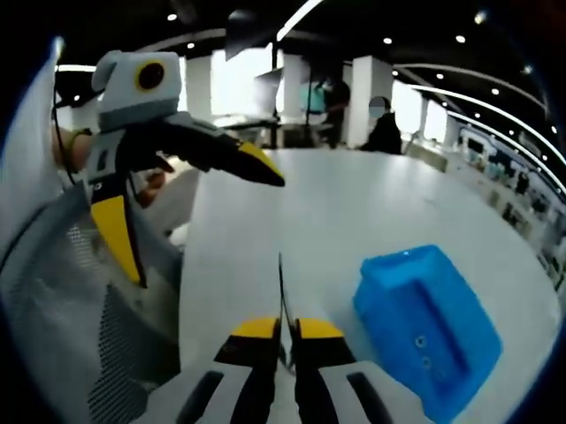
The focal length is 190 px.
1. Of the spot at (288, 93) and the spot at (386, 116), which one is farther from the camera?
the spot at (288, 93)
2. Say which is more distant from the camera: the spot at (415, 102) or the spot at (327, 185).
the spot at (415, 102)
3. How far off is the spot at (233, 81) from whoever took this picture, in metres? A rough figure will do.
about 2.9m
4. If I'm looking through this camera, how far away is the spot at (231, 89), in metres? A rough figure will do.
about 3.0m
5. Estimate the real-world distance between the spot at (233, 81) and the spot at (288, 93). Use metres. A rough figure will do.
about 1.2m
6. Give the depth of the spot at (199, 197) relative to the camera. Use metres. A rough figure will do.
about 0.4m
